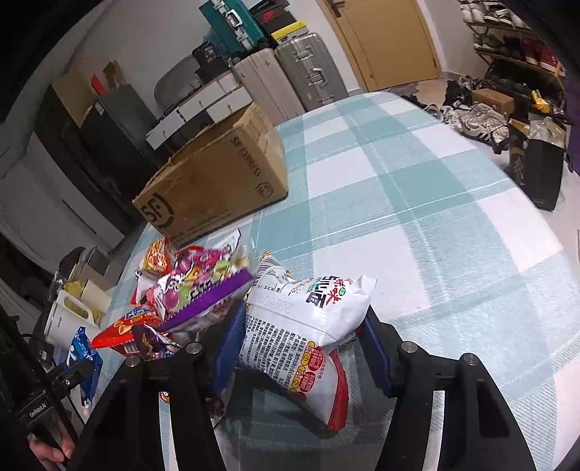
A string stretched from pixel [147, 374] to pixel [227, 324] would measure 4.4cm.
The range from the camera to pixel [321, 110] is 42.8cm.
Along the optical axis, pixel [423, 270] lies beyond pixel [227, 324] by 4.4cm.
